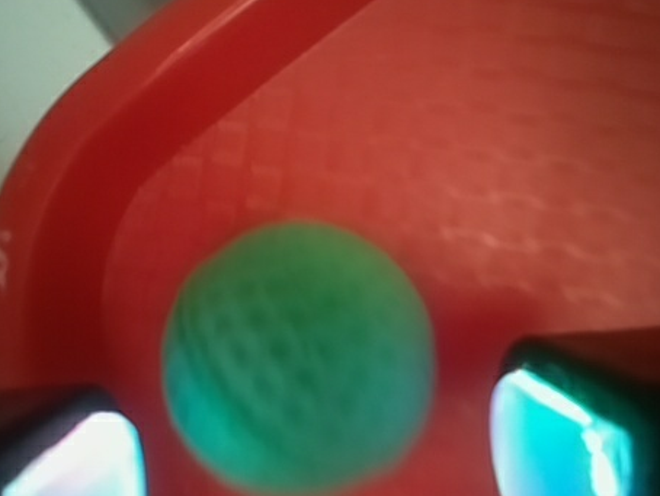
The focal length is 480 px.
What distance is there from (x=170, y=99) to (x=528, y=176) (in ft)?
0.24

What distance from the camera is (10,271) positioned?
86 mm

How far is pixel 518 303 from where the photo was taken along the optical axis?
0.318 ft

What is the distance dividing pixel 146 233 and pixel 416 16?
7.3cm

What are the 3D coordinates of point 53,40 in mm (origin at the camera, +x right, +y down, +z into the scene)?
(-63, -47, 103)

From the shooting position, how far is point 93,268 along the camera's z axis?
0.10 meters

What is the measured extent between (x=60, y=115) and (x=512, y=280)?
9.2 centimetres

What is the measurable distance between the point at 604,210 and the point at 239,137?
76mm

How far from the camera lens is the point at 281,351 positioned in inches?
3.53

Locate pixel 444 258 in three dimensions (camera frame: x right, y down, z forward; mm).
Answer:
(23, 2, 97)

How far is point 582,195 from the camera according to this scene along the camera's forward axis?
3.82 inches

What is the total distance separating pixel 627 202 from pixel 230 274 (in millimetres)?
82

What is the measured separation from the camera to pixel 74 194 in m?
0.09

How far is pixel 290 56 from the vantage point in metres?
0.10

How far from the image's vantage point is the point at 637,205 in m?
0.10

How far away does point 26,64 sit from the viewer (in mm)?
103

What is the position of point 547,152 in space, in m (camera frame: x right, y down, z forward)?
(0.044, -0.020, 0.098)

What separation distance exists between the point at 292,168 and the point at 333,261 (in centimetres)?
2.1
